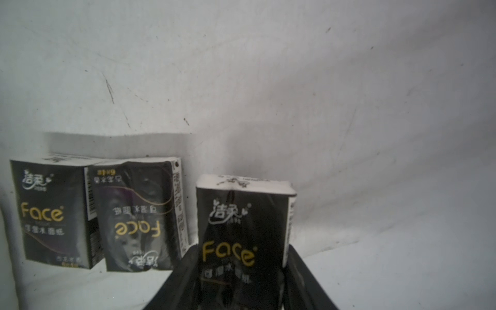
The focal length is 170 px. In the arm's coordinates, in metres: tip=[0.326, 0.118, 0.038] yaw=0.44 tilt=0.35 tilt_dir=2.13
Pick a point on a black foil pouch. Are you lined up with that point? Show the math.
Black foil pouch: pixel (138, 185)
Where the gripper would land: (244, 230)
Error right in the picture ≈ -0.058 m
Error up in the picture ≈ 0.034 m
Picture right, in the arm's axes = (cos(yaw), sin(yaw)) = (cos(0.44), sin(0.44)) = (0.905, 0.426)
Picture up, in the arm's axes = (-sin(yaw), cos(yaw)) = (-0.426, 0.905)
Move = error right * picture right + error up * picture up = -0.058 * (0.905, 0.426) + 0.034 * (-0.426, 0.905) = (-0.067, 0.006) m
Goal = tip + move = (0.326, 0.118) + (-0.067, 0.006) = (0.259, 0.124) m
Length of the move = sqrt((-0.067)^2 + 0.006^2) = 0.067 m
Lined up (within 0.02 m)? 0.067 >= 0.02, so no
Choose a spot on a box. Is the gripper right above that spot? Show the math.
Box: pixel (55, 207)
Where the gripper would land: (244, 230)
Error right in the picture ≈ -0.109 m
Error up in the picture ≈ 0.020 m
Picture right, in the arm's axes = (cos(yaw), sin(yaw)) = (cos(0.44), sin(0.44)) = (0.905, 0.426)
Picture up, in the arm's axes = (-sin(yaw), cos(yaw)) = (-0.426, 0.905)
Move = error right * picture right + error up * picture up = -0.109 * (0.905, 0.426) + 0.020 * (-0.426, 0.905) = (-0.107, -0.028) m
Goal = tip + move = (0.326, 0.118) + (-0.107, -0.028) = (0.219, 0.090) m
Length of the move = sqrt((-0.107)^2 + (-0.028)^2) = 0.111 m
Lined up (within 0.02 m)? 0.111 >= 0.02, so no
